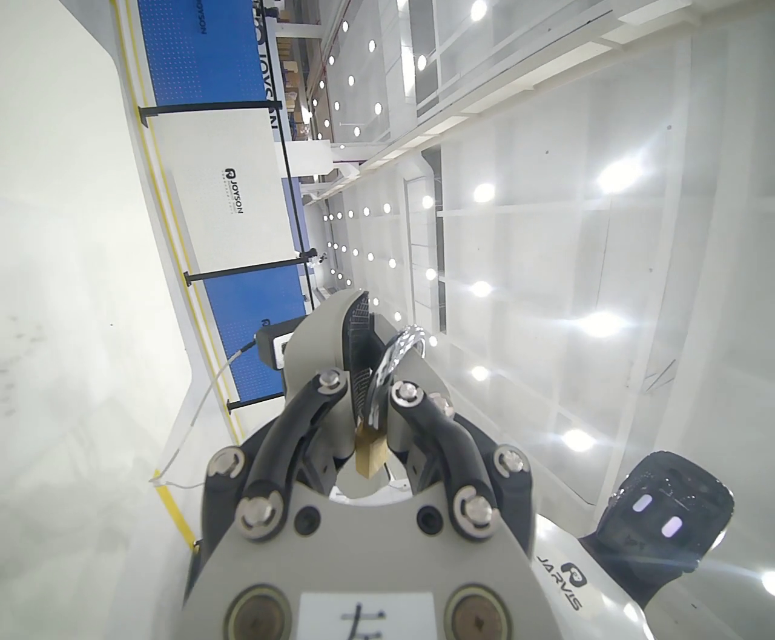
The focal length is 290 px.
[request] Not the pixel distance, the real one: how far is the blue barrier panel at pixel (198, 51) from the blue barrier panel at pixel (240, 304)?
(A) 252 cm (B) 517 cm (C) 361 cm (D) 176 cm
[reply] (D) 176 cm
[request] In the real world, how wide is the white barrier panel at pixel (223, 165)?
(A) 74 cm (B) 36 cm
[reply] (A) 74 cm
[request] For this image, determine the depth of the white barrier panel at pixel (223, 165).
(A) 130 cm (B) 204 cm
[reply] (B) 204 cm
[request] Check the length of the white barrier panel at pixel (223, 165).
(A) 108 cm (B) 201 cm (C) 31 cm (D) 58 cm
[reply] (A) 108 cm
